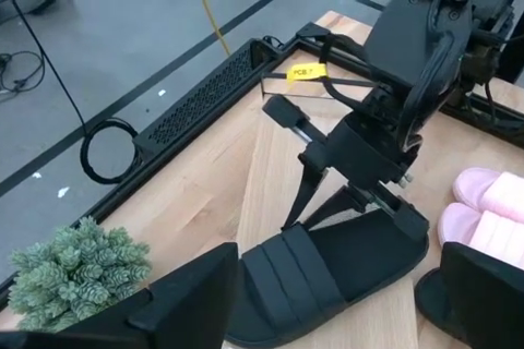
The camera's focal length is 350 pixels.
The forward offset of the black slide at pixel (317, 268) from the gripper's fingertips along the gripper's pointing direction is 18.2 cm.
The lateral offset of the black slide at pixel (317, 268) from the gripper fingertips is 0.6 cm left.
